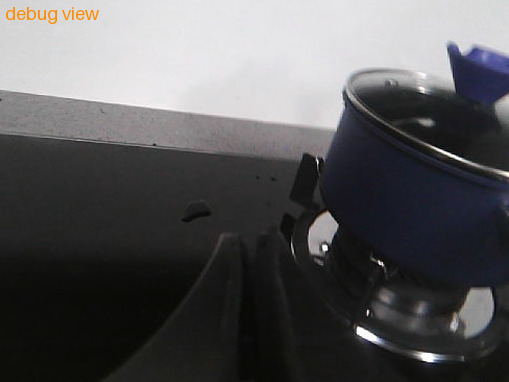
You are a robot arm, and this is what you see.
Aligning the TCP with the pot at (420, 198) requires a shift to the right.
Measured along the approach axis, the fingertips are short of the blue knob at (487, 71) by 0.207 m.
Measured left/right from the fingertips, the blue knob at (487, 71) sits 0.146 m to the right.
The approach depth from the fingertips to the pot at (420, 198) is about 0.170 m.
